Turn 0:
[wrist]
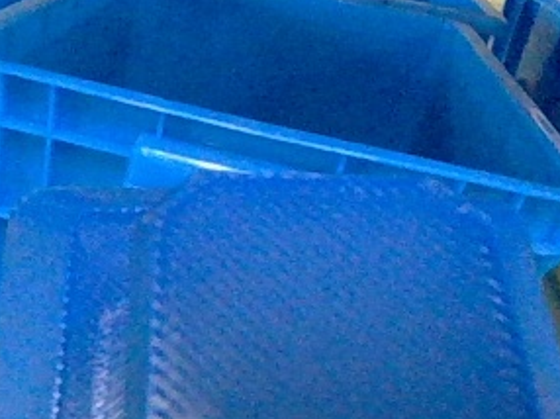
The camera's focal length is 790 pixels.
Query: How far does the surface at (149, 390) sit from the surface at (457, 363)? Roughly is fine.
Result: 24 millimeters
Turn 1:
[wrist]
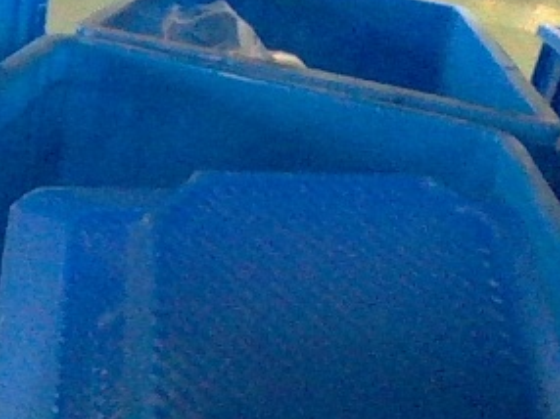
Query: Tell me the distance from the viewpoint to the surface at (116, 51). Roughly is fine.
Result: 550 millimeters
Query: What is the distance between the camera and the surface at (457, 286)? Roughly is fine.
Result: 68 millimeters
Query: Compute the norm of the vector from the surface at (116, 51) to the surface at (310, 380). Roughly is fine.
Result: 519 millimeters
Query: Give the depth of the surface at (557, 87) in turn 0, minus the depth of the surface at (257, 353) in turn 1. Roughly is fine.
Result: 839 millimeters
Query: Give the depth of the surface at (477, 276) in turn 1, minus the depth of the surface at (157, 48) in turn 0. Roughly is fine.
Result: -702 millimeters
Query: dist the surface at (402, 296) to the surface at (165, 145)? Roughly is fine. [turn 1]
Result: 516 millimeters
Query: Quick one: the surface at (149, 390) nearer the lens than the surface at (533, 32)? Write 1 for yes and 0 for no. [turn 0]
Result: 1
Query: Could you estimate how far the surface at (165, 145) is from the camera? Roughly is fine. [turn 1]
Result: 571 millimeters
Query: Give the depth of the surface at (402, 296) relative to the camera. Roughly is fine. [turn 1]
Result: 67 millimeters
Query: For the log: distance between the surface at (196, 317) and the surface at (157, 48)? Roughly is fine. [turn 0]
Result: 736 millimeters
